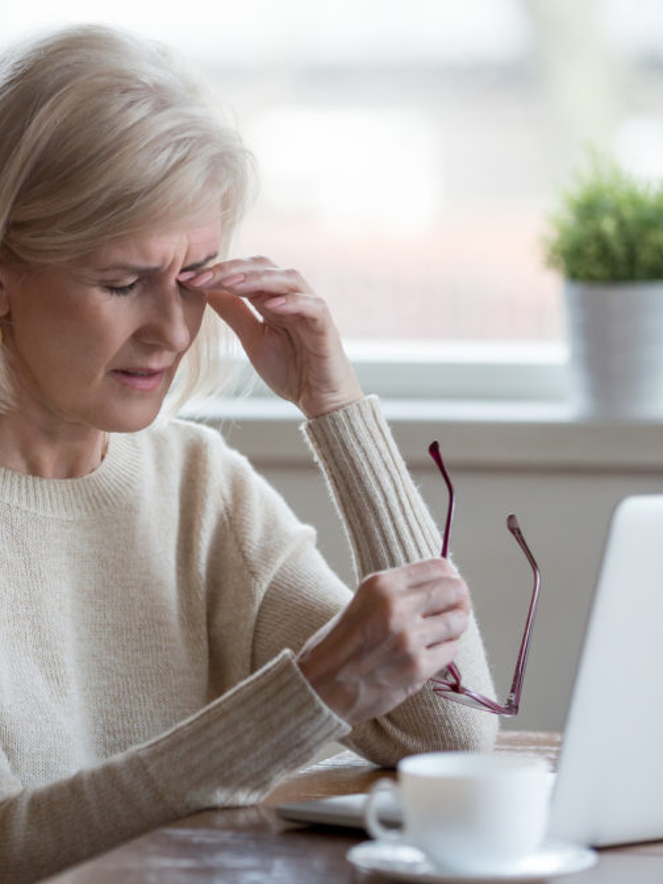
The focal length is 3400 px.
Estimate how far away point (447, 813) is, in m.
2.015
